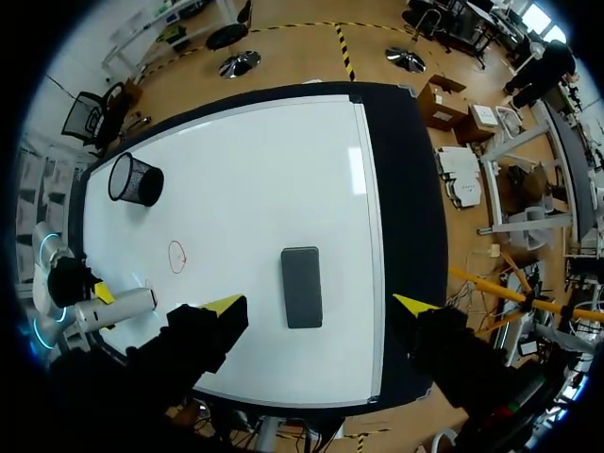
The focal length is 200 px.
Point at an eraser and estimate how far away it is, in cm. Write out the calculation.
Pixel: (302, 286)
Edges: (283, 289), (320, 286)
Apparent span = sqrt((320 - 283)**2 + (289 - 286)**2) = 37 px
Actual span ~ 4.8 cm
Distance = focal length * actual span / apparent span = 200 * 4.8 / 37 = 25.9 cm
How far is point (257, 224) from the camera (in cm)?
29.3
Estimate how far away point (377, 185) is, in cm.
29.2
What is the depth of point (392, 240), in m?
0.287
